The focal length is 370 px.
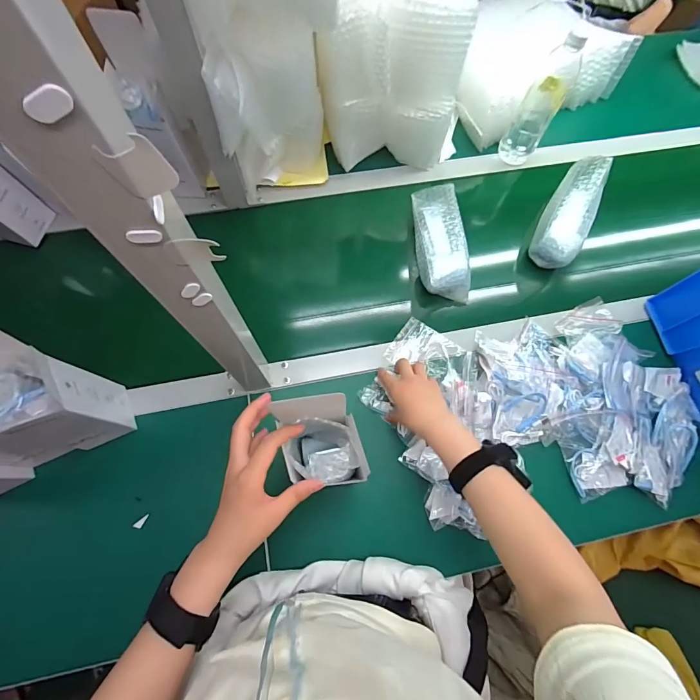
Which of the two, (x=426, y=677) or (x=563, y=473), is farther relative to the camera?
(x=563, y=473)

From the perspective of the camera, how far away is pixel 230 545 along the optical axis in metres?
0.327

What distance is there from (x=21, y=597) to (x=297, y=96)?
1053 millimetres

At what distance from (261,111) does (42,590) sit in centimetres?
99.2

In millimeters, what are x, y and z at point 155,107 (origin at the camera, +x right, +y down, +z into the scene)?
(-272, -339, 522)

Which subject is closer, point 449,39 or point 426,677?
point 426,677

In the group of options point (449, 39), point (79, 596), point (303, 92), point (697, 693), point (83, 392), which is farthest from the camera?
point (697, 693)

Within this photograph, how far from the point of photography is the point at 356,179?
70.4 cm

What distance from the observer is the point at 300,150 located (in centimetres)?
66.9

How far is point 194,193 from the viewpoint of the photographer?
636mm

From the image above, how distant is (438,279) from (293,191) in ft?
1.089

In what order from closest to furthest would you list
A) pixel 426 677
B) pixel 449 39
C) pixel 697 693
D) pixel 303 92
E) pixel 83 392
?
1. pixel 426 677
2. pixel 83 392
3. pixel 449 39
4. pixel 303 92
5. pixel 697 693

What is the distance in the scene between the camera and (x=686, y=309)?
572 mm

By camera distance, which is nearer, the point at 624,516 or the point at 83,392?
the point at 83,392

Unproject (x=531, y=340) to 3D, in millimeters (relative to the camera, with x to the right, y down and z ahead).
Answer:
(291, -16, 597)

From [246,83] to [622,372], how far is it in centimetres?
66.6

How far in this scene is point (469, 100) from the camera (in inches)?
27.54

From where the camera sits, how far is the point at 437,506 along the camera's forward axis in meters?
0.516

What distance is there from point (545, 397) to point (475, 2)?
548mm

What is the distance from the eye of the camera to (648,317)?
0.626 m

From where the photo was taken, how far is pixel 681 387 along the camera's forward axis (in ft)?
1.877

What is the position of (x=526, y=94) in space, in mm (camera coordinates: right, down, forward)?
(305, -442, 645)

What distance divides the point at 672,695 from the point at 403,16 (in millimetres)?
706
